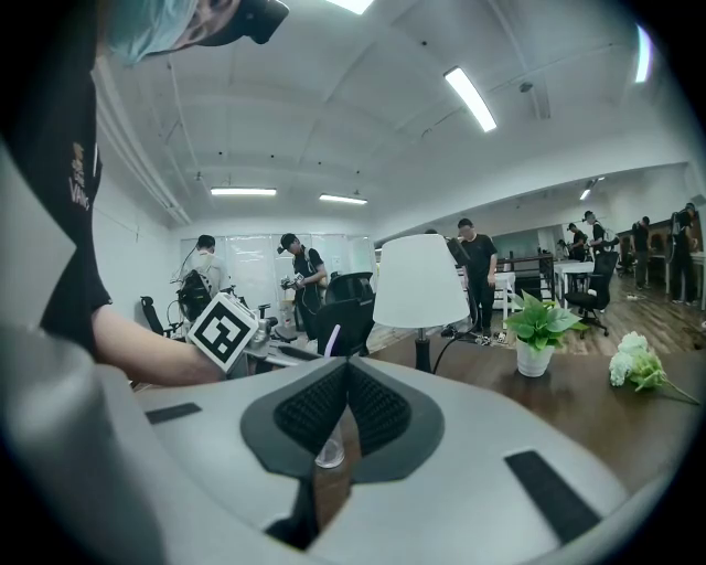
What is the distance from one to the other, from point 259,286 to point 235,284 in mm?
586

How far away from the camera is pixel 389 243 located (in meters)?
0.342

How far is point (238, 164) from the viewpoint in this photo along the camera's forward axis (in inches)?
104.57

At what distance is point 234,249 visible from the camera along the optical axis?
350.9 cm

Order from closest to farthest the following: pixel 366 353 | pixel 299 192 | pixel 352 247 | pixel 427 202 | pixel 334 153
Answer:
1. pixel 366 353
2. pixel 334 153
3. pixel 427 202
4. pixel 299 192
5. pixel 352 247

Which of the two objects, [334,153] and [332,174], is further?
[332,174]

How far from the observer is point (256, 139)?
7.613 ft

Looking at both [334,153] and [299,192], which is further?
[299,192]

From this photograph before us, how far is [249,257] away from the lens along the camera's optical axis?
3699mm

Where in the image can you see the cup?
(329,451)

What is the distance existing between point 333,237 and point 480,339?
431.2cm

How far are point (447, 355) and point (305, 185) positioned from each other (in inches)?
186.89

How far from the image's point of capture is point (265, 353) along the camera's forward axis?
0.593 ft

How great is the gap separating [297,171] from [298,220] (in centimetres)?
134.8

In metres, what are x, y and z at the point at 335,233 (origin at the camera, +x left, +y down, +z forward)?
(0.504, -1.402, 4.909)

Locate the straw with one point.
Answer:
(332, 339)

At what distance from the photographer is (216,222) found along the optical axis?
3.270m

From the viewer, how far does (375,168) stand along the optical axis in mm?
3813

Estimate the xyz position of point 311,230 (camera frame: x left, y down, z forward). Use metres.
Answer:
(1.159, -1.408, 4.535)
